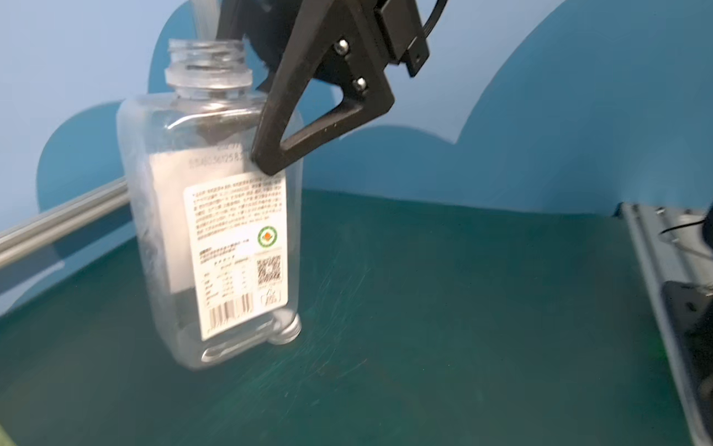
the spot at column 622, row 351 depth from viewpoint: 36.7 centimeters
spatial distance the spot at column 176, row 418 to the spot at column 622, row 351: 40.3 centimeters
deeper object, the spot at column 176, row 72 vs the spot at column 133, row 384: The spot at column 133, row 384
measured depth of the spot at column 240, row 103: 17.5 centimeters
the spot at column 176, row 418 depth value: 28.3 centimeters
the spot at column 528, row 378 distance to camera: 33.6 centimeters
